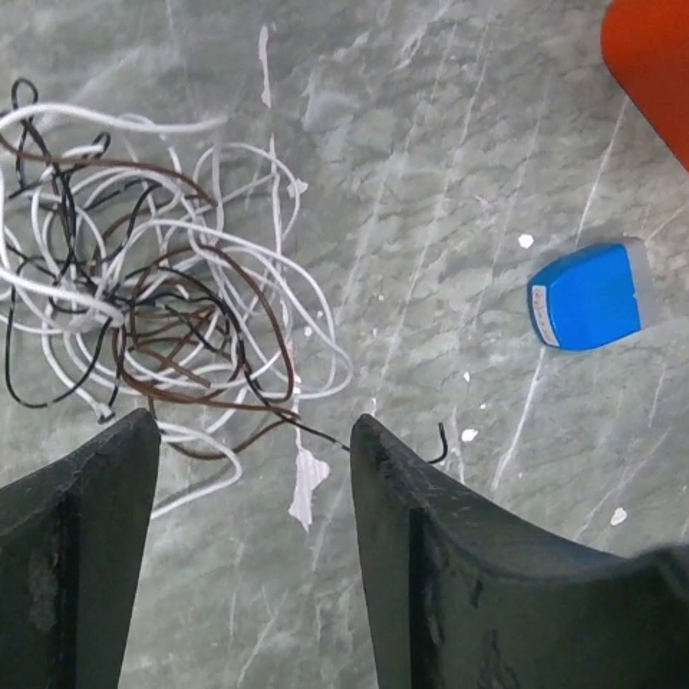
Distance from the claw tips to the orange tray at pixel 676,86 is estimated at 25 centimetres.
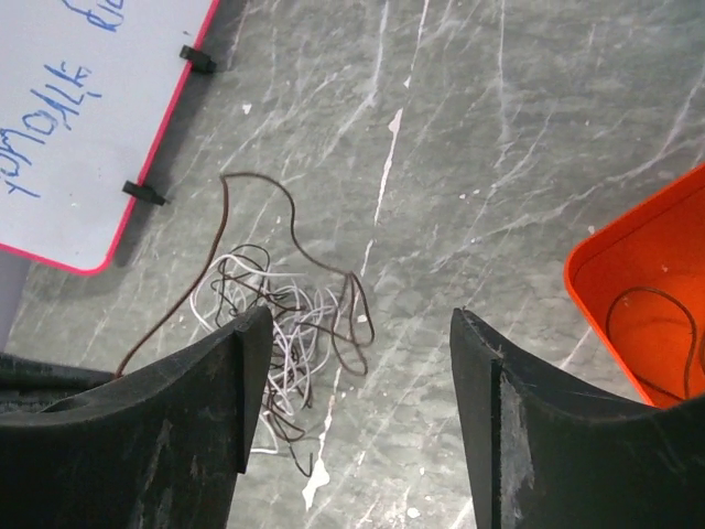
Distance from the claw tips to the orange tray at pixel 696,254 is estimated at 23 centimetres.
